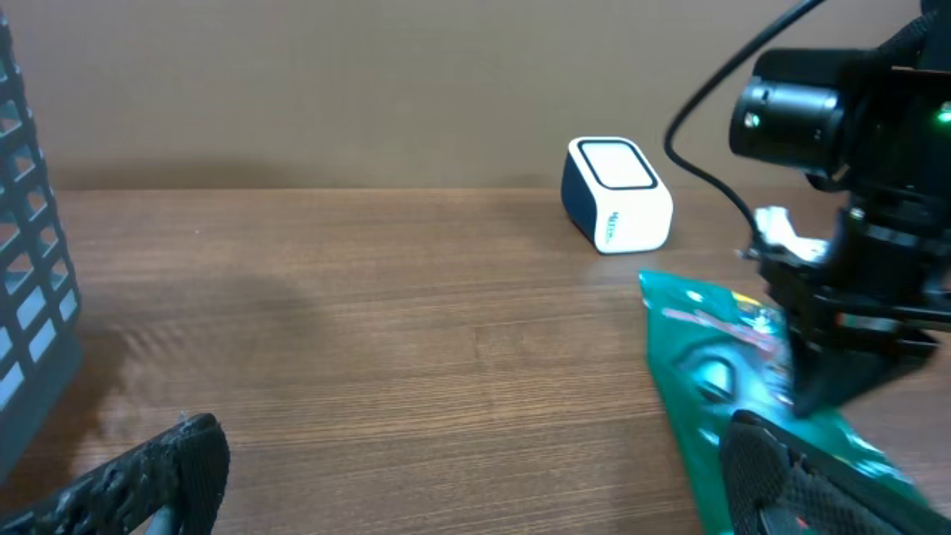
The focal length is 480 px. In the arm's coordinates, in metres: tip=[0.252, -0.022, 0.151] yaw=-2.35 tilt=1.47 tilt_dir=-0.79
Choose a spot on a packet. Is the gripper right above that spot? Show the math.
Packet: at (713, 370)
Where the gripper would land: below the image
Error right in the image ≈ 0.184 m
Error up in the image ≈ 0.198 m
Image right, in the arm's axes = (cos(yaw), sin(yaw)) = (cos(-2.35), sin(-2.35)) = (-0.703, -0.711)
Image up, in the arm's axes = (-sin(yaw), cos(yaw)) = (0.711, -0.703)
Move = error right * image right + error up * image up = 0.184 * (-0.703, -0.711) + 0.198 * (0.711, -0.703) = (0.011, -0.270) m
New position = tip + move = (0.252, -0.022) + (0.011, -0.270) = (0.263, -0.292) m
Distance to move = sqrt(0.011^2 + (-0.270)^2) = 0.270 m
Lined up (within 0.02 m)? 0.270 >= 0.02, so no
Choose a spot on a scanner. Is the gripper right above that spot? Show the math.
Scanner: at (615, 193)
Where the gripper would land: below the image
Error right in the image ≈ 0.144 m
Error up in the image ≈ 0.385 m
Image right, in the arm's axes = (cos(yaw), sin(yaw)) = (cos(-2.35), sin(-2.35)) = (-0.703, -0.711)
Image up, in the arm's axes = (-sin(yaw), cos(yaw)) = (0.711, -0.703)
Move = error right * image right + error up * image up = 0.144 * (-0.703, -0.711) + 0.385 * (0.711, -0.703) = (0.173, -0.373) m
New position = tip + move = (0.252, -0.022) + (0.173, -0.373) = (0.425, -0.395) m
Distance to move = sqrt(0.173^2 + (-0.373)^2) = 0.411 m
Lined up (within 0.02 m)? 0.411 >= 0.02, so no
